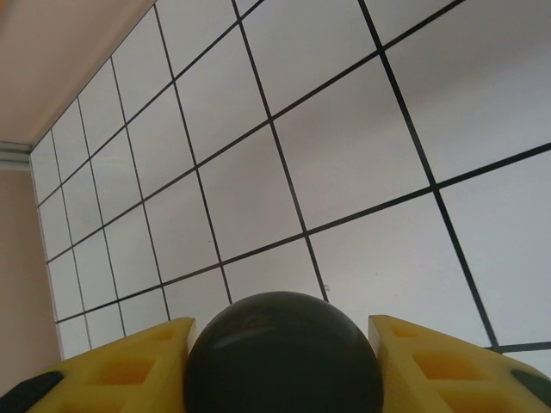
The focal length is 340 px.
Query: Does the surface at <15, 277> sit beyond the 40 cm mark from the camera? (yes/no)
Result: yes
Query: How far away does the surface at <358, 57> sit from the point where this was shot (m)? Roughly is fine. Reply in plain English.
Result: In camera coordinates, the surface at <358, 57> has a depth of 0.24 m.
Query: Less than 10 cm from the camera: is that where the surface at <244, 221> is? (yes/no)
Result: no
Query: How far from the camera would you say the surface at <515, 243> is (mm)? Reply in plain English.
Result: Seen from the camera, the surface at <515, 243> lies at a depth of 188 mm.
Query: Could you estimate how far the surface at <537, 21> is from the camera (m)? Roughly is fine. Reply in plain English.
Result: The distance between the lens and the surface at <537, 21> is 0.18 m.
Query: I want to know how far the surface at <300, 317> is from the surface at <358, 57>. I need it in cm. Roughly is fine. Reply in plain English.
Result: The surface at <300, 317> and the surface at <358, 57> are 21 cm apart.
